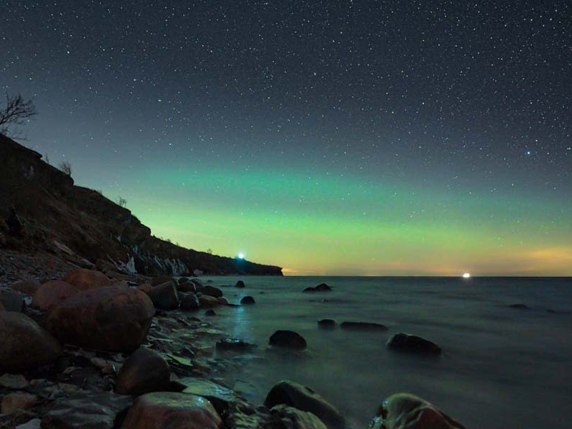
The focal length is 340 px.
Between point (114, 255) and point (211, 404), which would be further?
point (114, 255)

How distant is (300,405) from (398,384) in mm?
2603

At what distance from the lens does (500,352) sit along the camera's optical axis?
28.1 ft

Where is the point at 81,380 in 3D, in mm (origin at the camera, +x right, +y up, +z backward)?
(-1982, -1604, -3084)

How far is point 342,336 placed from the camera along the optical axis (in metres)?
9.02

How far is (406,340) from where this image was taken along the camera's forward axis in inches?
307

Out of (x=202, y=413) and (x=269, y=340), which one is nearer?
(x=202, y=413)

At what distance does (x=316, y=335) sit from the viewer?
353 inches

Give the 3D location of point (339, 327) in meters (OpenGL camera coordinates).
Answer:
(1.53, -3.40, -10.37)

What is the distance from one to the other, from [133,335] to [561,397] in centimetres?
642

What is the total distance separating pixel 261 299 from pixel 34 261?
436 inches

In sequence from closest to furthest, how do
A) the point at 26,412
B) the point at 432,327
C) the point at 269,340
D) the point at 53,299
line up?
the point at 26,412 < the point at 53,299 < the point at 269,340 < the point at 432,327

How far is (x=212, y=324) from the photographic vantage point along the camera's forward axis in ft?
29.6

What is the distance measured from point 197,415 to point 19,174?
29441 mm

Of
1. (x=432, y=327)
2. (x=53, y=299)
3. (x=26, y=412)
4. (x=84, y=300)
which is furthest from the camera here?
(x=432, y=327)

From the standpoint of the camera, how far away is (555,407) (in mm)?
5169

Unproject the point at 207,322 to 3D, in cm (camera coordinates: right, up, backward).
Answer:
(-218, -297, -906)

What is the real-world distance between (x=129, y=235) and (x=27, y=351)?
42806 millimetres

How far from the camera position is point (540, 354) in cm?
851

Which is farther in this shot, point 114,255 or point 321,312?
point 114,255

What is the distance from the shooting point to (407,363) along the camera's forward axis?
6.77 metres

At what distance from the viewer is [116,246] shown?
28.4 m

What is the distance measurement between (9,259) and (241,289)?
19858mm
